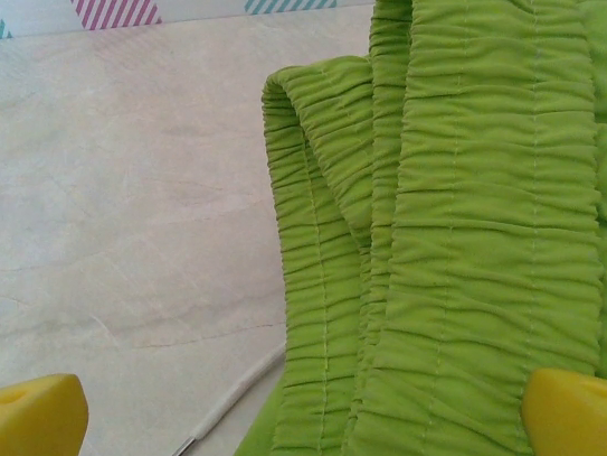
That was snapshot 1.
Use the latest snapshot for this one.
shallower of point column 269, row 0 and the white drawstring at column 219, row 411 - The white drawstring at column 219, row 411.
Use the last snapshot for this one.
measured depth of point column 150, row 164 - 284 mm.
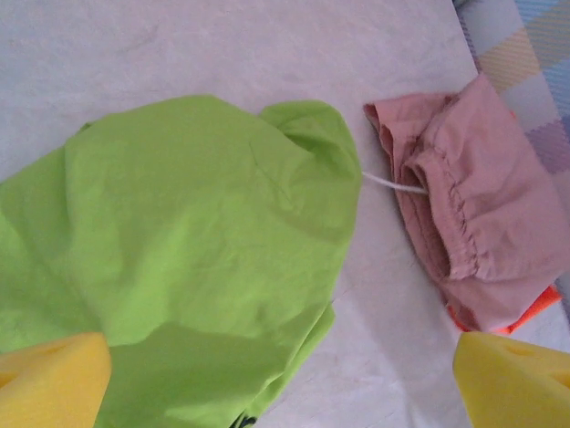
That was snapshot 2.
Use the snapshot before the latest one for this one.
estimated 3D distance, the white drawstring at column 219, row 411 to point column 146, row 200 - 140 mm.
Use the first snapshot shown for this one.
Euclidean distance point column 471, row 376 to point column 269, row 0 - 406 mm.
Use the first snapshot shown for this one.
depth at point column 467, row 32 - 107 mm.
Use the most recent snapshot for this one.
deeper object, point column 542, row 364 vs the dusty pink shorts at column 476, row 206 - The dusty pink shorts at column 476, row 206.
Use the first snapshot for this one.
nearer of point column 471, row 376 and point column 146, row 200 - Point column 471, row 376.
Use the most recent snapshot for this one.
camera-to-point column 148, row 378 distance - 286 mm.
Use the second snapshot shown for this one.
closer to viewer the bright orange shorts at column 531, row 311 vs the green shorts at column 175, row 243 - The green shorts.
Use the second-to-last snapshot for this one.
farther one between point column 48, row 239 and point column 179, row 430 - Point column 48, row 239.
